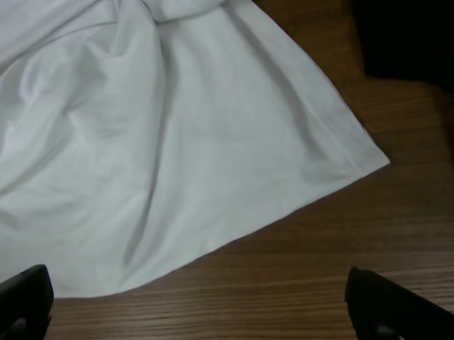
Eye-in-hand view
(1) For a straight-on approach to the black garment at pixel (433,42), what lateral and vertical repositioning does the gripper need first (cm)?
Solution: 17.7 cm right, 6.3 cm up.
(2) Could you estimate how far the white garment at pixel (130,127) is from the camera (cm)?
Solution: 30.8 cm.
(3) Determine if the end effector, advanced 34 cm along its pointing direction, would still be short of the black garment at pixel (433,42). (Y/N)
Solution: N.
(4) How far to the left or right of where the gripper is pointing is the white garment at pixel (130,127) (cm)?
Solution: 7.6 cm left.
